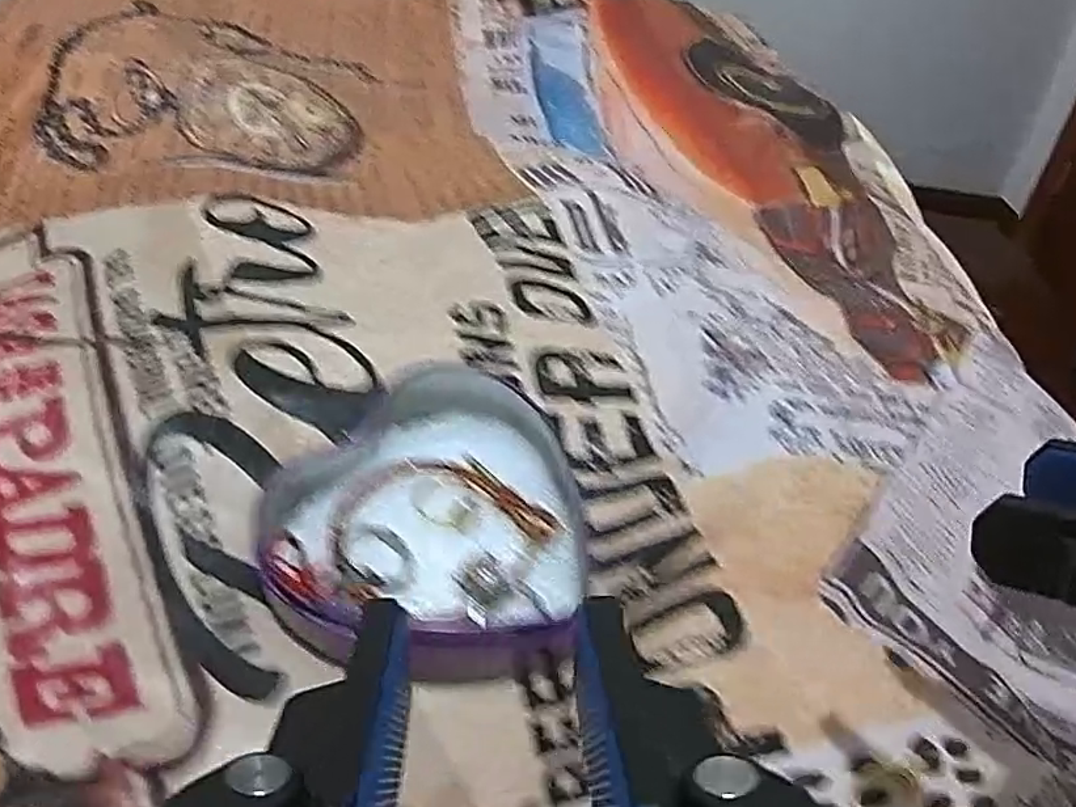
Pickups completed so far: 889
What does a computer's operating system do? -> It manages the computer's hardware and lets other programs run on it.
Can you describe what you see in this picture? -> A heart-shaped container with a shiny, pale top and a purple edge sits at my gripper's jaws, above a surface covered in a colourful print of lettering and drawings.
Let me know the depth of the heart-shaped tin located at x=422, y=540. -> 24.0 centimeters
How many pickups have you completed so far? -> I have completed 889 pickups so far.
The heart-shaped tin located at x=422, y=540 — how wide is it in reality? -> 9.8 centimeters
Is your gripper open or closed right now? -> My gripper is open, with a clear gap between its jaws.
